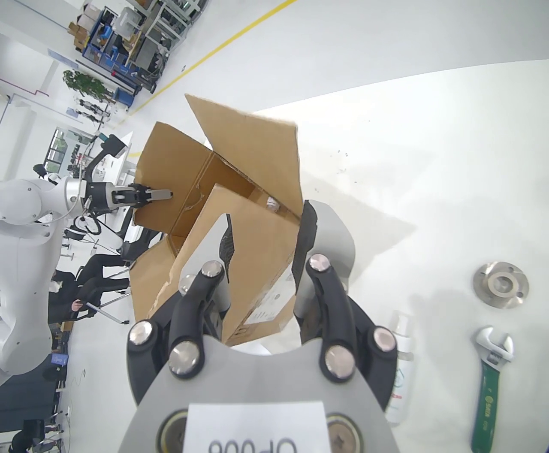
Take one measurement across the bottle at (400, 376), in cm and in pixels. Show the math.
Actual size ≈ 14.2 cm
Opposite edges: (398, 424), (403, 313)
Size in the image = √((403 − 398)² + (424 − 313)²) = 111 px
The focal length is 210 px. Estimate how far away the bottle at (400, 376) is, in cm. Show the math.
Distance = focal length × actual size ÷ size in the image = 210 × 14.2 ÷ 111 = 26.9 cm
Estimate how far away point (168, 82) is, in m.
3.995
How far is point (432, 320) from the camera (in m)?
0.264
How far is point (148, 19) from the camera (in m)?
3.903
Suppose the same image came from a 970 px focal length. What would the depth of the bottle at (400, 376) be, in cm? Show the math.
Distance = focal length × actual size ÷ size in the image = 970 × 14.2 ÷ 111 = 124.1 cm
